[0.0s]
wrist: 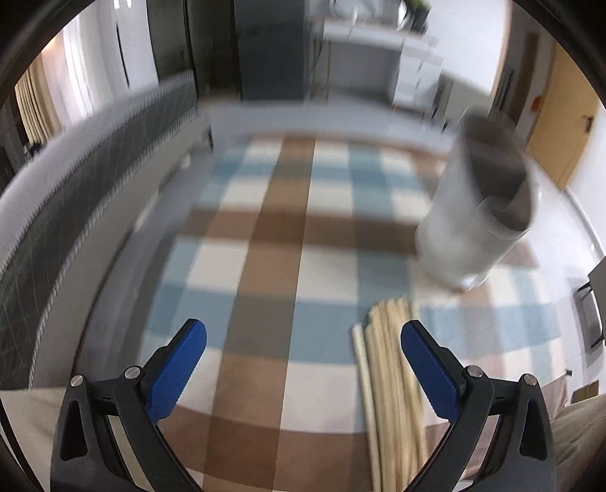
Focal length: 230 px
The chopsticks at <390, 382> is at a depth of 0.174 metres.
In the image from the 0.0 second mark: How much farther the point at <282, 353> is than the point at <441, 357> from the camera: 0.122 metres.
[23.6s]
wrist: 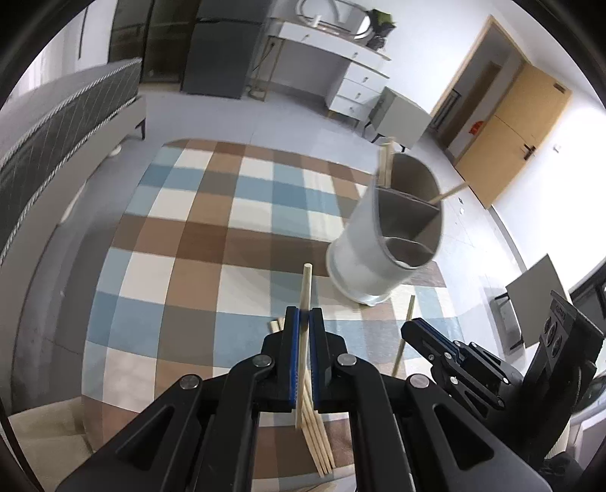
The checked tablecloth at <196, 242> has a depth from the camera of 0.283 metres.
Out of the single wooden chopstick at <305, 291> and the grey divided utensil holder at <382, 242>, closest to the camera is the single wooden chopstick.
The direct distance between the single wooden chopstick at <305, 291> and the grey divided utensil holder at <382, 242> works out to 0.127 metres.
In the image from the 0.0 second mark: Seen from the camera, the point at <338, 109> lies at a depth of 1.408 metres.
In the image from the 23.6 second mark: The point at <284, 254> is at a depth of 0.319 metres.
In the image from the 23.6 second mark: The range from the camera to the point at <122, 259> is 0.230 metres.
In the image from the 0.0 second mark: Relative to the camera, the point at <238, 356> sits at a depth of 0.191 metres.
